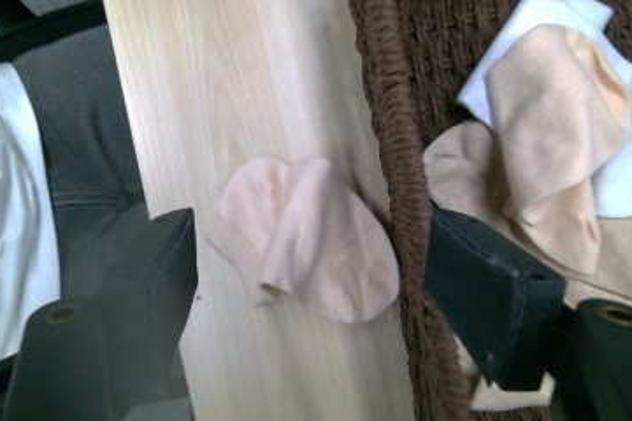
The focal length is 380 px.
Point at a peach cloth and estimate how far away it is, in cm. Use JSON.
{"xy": [297, 232], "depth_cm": 21.7}
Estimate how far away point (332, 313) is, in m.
0.24
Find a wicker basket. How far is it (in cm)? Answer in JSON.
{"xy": [425, 39], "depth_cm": 23.6}
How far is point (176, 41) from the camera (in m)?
0.27
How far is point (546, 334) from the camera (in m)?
0.07
